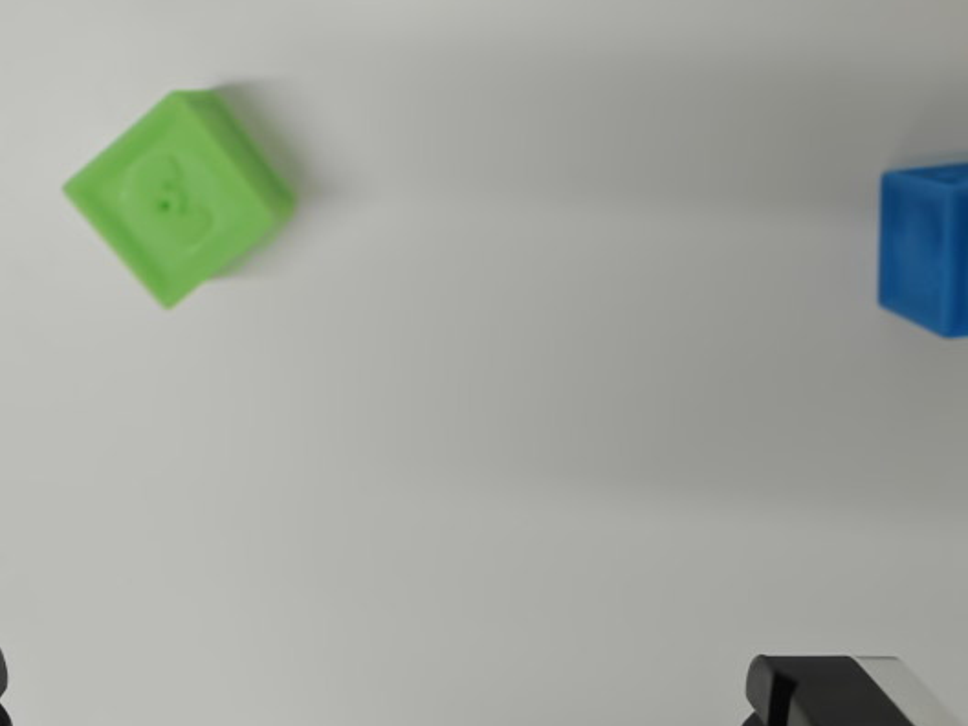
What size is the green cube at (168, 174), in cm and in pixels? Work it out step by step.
True size ~ 5.8 cm
Edges: (128, 128), (241, 260)
Size in the image = sqrt((241 - 128)**2 + (260 - 128)**2) = 174 px
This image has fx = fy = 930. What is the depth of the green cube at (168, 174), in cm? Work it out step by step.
Distance = focal length * true size / size in the image = 930 * 5.8 / 174 = 31.0 cm
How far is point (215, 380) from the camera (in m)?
0.405
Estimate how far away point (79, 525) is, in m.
0.432
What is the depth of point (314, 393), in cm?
40.5
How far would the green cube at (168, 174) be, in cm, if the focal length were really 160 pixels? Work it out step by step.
Distance = focal length * true size / size in the image = 160 * 5.8 / 174 = 5.3 cm
